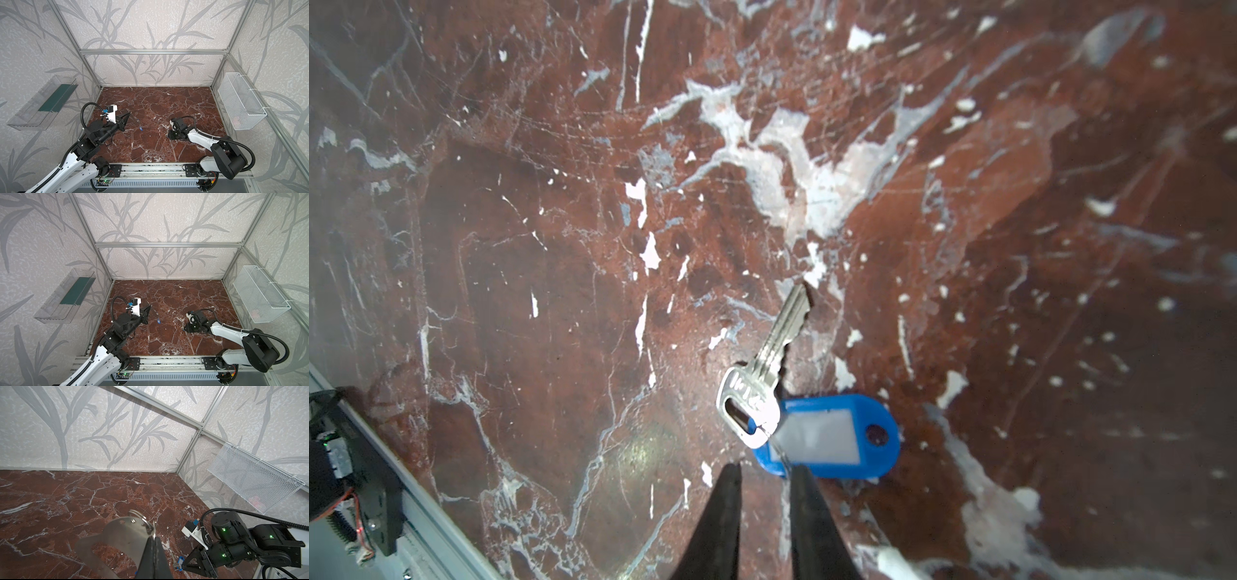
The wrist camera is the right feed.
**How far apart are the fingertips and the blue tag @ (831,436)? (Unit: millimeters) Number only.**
25

